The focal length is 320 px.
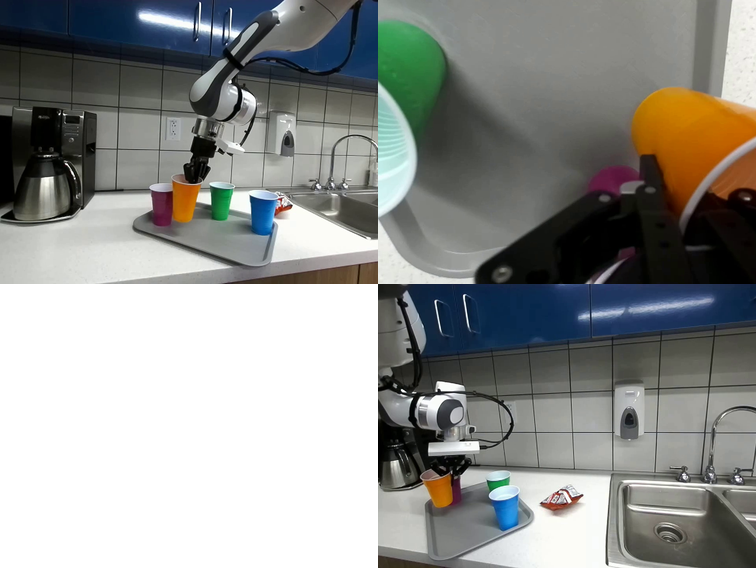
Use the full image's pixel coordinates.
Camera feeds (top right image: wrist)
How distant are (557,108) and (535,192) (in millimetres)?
89

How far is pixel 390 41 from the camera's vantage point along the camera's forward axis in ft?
0.557

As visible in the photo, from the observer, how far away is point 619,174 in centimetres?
27.9

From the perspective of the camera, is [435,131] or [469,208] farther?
[469,208]

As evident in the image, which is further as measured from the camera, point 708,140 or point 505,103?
point 505,103

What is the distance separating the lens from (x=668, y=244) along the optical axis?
8.8 cm

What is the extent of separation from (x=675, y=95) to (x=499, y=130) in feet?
0.479

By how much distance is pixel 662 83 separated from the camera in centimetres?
26.0

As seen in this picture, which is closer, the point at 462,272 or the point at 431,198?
the point at 431,198

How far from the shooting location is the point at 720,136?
0.385ft

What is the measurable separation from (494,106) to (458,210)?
11.4 centimetres

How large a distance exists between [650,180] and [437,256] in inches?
10.94

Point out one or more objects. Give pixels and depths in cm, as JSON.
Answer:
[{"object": "purple cup", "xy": [611, 178], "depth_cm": 27.5}]

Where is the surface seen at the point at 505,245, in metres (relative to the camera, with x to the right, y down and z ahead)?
(-0.063, 0.107, 0.338)

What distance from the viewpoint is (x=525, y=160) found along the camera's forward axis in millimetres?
289

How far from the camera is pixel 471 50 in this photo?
0.240 meters

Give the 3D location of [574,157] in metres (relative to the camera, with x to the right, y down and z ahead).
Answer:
(0.008, 0.014, 0.290)

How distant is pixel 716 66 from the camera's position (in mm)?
253
